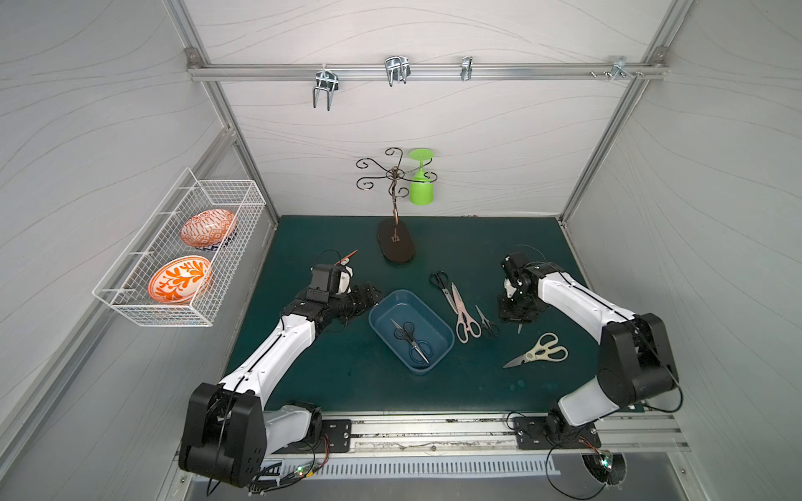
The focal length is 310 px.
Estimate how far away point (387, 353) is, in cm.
84.2
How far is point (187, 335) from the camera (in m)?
0.74
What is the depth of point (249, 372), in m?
0.46
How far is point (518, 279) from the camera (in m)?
0.69
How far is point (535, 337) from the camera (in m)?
0.91
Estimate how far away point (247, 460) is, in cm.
40.6
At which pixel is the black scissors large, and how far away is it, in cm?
(414, 346), 88.3 cm
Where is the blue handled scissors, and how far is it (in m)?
(420, 352), 0.871 m
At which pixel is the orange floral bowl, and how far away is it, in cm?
(178, 279), 64.5 cm
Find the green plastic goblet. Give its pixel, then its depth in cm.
(420, 187), 100.7 cm
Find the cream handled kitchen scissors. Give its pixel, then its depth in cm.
(516, 362), 88.1 cm
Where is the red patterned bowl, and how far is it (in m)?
(206, 230), 0.739 m
